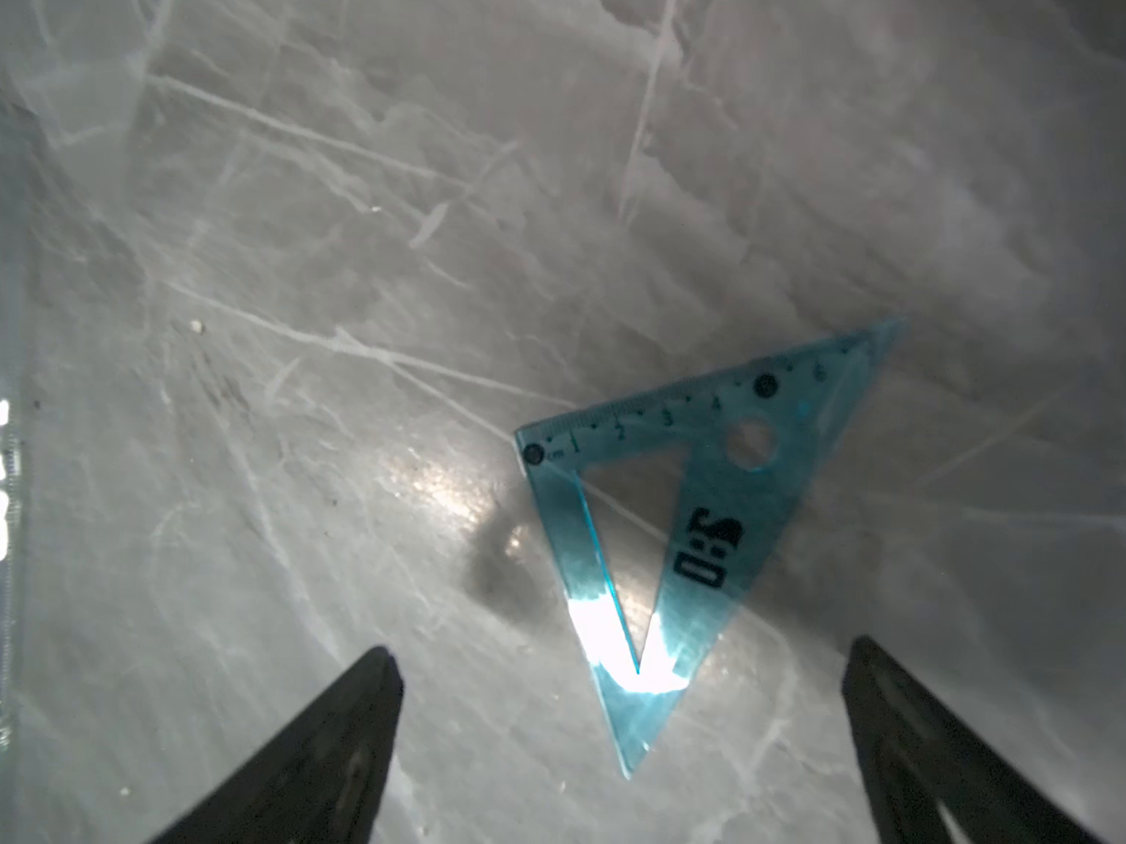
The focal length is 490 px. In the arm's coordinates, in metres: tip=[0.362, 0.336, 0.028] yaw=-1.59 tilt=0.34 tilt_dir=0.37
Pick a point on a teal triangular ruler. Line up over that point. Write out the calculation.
Teal triangular ruler: pixel (650, 513)
Where the gripper would land: (619, 629)
Gap right in the picture ≈ 0.006 m
Gap up in the picture ≈ 0.026 m
Picture right, in the arm's axes = (cos(yaw), sin(yaw)) = (cos(-1.59), sin(-1.59)) = (-0.019, -1.000)
Picture up, in the arm's axes = (-sin(yaw), cos(yaw)) = (1.000, -0.019)
Move = gap right × picture right + gap up × picture up = 0.006 × (-0.019, -1.000) + 0.026 × (1.000, -0.019) = (0.026, -0.006) m
Goal = tip + move = (0.362, 0.336) + (0.026, -0.006) = (0.388, 0.330) m
Distance to move = √(0.026² + (-0.006)²) = 0.027 m
Lined up before the move (within 0.02 m)? 0.027 ≥ 0.02, so no
